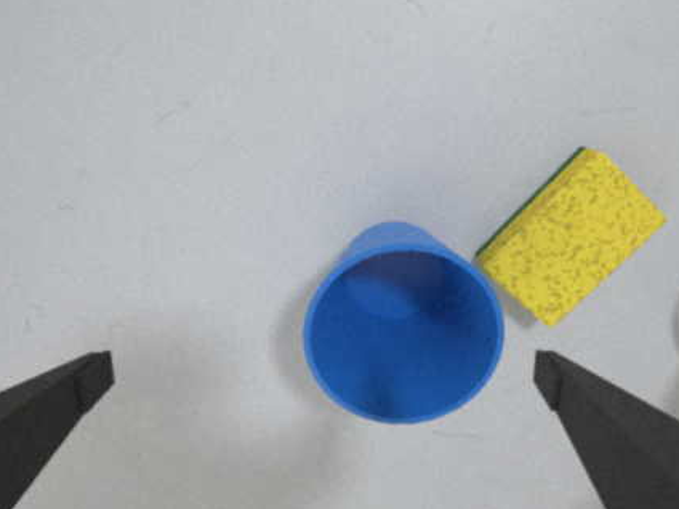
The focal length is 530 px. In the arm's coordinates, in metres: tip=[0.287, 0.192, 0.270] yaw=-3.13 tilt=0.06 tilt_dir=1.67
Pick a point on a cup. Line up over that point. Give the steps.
Cup: pixel (402, 327)
Spot straight below the gripper: (346, 206)
Offset right in the image: about 0.033 m
Offset up in the image: about -0.069 m
Image right, in the arm's axes = (cos(yaw), sin(yaw)) = (cos(-3.13), sin(-3.13)) = (-1.000, -0.012)
Image up, in the arm's axes = (-sin(yaw), cos(yaw)) = (0.012, -1.000)
Move = offset right * image right + offset up * image up = 0.033 * (-1.000, -0.012) + (-0.069) * (0.012, -1.000) = (-0.034, 0.069) m
Goal = tip + move = (0.287, 0.192) + (-0.034, 0.069) = (0.253, 0.261) m
Distance to move = sqrt((-0.034)^2 + 0.069^2) = 0.077 m
Lined up to begin with (within 0.02 m)? 0.077 >= 0.02, so no
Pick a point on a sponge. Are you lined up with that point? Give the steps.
Sponge: pixel (569, 236)
Spot straight below the gripper: (346, 206)
Offset right in the image: about 0.119 m
Offset up in the image: about -0.009 m
Image right, in the arm's axes = (cos(yaw), sin(yaw)) = (cos(-3.13), sin(-3.13)) = (-1.000, -0.012)
Image up, in the arm's axes = (-sin(yaw), cos(yaw)) = (0.012, -1.000)
Move = offset right * image right + offset up * image up = 0.119 * (-1.000, -0.012) + (-0.009) * (0.012, -1.000) = (-0.119, 0.008) m
Goal = tip + move = (0.287, 0.192) + (-0.119, 0.008) = (0.168, 0.200) m
Distance to move = sqrt((-0.119)^2 + 0.008^2) = 0.119 m
Lined up (within 0.02 m)? 0.119 >= 0.02, so no
